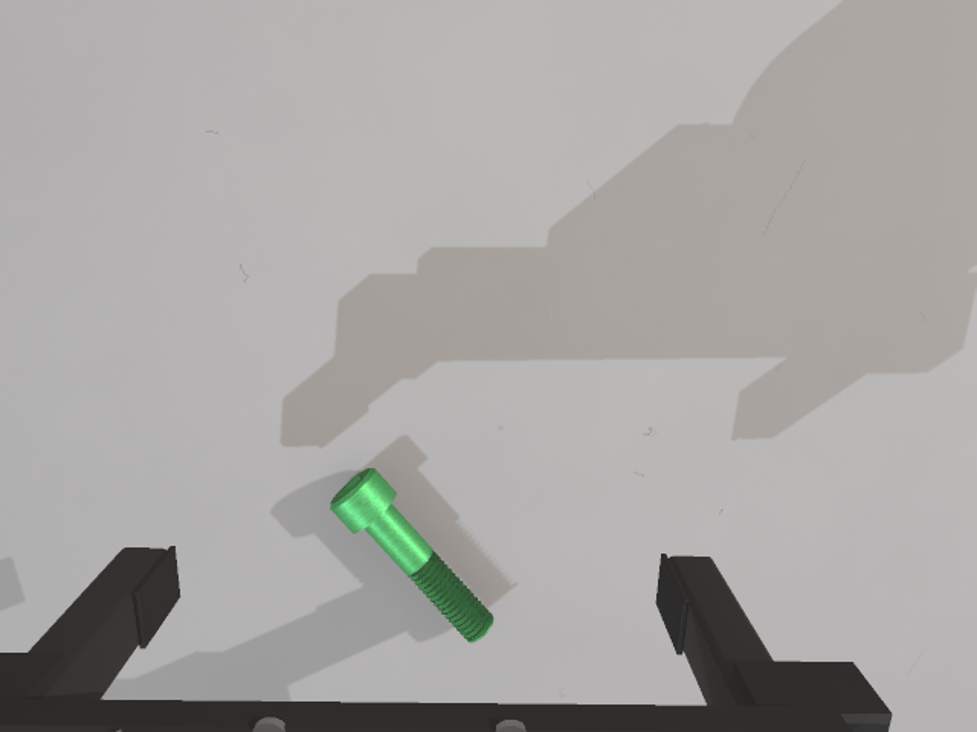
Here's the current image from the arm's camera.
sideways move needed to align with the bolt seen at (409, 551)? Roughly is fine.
Left: 5 mm

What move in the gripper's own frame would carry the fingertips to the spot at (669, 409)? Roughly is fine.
Right: 67 mm, up: 23 mm, forward: 45 mm

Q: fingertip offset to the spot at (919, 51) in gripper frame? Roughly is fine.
Right: 130 mm, up: 117 mm, forward: 59 mm

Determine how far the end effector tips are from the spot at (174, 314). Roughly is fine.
Approx. 93 mm

